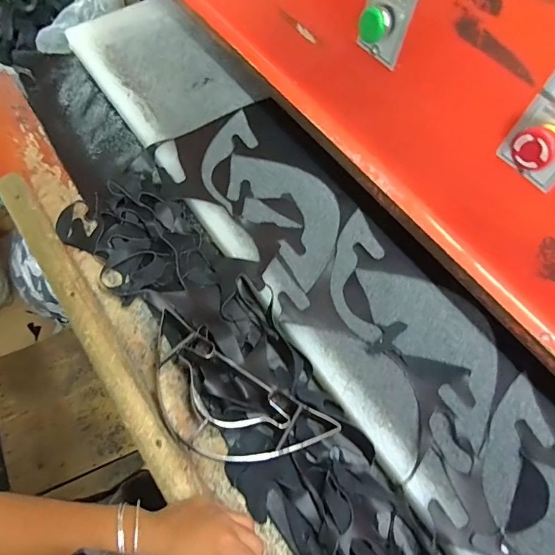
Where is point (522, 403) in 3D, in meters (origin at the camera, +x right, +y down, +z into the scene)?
(0.296, 0.154, 0.513)

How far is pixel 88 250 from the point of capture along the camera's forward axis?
0.592 m

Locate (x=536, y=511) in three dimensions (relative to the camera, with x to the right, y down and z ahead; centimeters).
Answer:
(26.9, 24.5, 43.6)

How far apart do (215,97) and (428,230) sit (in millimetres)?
441

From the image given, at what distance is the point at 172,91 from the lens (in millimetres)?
736

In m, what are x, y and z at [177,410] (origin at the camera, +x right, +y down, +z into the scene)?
(-0.126, 0.167, 0.495)

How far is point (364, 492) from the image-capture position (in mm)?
482

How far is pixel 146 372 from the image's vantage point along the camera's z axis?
514 mm

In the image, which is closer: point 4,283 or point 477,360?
point 477,360

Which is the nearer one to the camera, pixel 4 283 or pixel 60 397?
pixel 60 397

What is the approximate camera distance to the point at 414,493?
0.448 meters

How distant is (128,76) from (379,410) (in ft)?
2.331

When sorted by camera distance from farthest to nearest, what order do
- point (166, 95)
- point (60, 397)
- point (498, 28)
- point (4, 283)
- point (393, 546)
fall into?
point (4, 283), point (60, 397), point (166, 95), point (393, 546), point (498, 28)

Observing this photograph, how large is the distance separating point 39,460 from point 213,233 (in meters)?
1.080

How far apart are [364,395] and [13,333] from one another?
1.525 meters

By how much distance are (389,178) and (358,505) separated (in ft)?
1.382

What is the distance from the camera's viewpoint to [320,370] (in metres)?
0.517

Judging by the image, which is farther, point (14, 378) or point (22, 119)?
point (14, 378)

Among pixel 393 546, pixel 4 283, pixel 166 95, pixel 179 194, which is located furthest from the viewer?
pixel 4 283

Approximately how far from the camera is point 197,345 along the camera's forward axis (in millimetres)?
532

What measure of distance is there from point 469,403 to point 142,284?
452 millimetres

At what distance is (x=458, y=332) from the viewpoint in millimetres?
554

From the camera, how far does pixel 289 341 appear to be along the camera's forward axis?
530mm
